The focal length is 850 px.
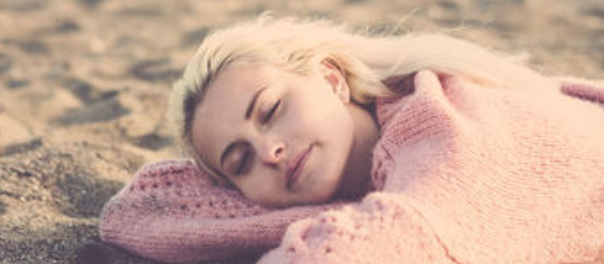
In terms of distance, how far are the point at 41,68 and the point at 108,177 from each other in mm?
1547

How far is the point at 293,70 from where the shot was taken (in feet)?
7.97

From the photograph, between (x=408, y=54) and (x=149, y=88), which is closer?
(x=408, y=54)

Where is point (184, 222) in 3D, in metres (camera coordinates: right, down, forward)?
(-0.33, 0.25, 2.38)

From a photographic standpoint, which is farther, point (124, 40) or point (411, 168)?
point (124, 40)

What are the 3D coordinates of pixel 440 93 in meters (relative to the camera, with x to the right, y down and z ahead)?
(0.37, -0.10, 2.31)

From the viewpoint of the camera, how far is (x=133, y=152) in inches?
123

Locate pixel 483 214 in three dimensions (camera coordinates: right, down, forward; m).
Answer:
(0.42, 0.19, 2.01)

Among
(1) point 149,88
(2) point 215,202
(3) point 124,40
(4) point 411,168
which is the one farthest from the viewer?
(3) point 124,40

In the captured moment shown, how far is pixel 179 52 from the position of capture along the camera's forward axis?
448cm

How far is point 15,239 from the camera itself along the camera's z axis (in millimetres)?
2408

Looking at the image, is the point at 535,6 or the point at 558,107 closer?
the point at 558,107

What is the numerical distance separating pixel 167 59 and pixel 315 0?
4.66 ft

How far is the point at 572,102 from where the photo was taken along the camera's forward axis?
243cm

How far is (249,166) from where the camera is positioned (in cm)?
233

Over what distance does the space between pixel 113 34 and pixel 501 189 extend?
3276 millimetres

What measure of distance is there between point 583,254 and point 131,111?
205 centimetres

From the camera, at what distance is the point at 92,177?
9.52 ft

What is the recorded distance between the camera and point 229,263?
2342mm

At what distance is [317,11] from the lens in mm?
5157

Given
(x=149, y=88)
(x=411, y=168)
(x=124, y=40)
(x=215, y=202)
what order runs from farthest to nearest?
(x=124, y=40) > (x=149, y=88) > (x=215, y=202) > (x=411, y=168)

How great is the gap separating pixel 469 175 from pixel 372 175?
323mm

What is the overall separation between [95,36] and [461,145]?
3.20 meters
